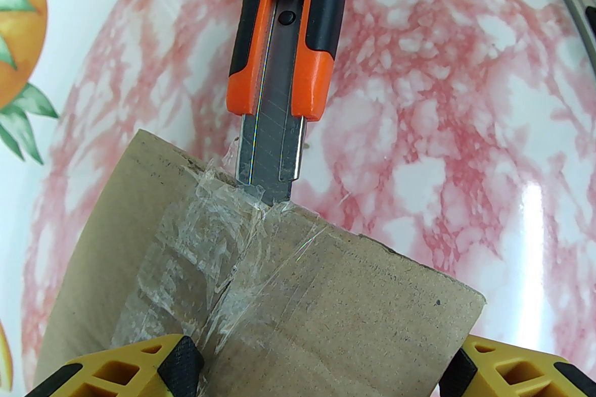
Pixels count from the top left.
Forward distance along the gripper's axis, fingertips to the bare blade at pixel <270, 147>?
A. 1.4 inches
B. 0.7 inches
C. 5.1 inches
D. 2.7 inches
A.
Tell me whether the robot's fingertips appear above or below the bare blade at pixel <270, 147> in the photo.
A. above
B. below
B.
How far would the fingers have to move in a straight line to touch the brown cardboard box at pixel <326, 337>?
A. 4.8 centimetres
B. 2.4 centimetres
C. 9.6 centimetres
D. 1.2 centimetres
D.
